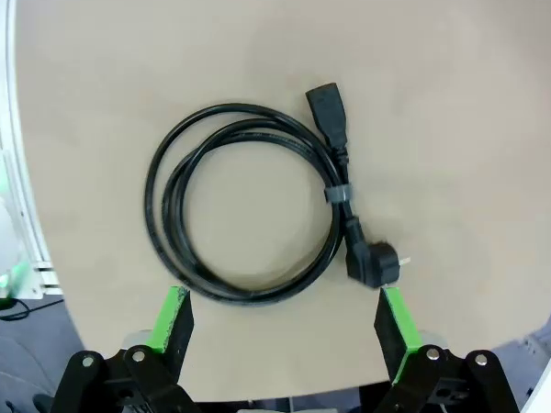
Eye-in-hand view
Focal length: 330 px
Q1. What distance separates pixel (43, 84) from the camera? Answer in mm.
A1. 218 mm.

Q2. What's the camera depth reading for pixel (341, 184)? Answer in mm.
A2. 241 mm.

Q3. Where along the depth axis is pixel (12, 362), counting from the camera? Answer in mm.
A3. 1374 mm.

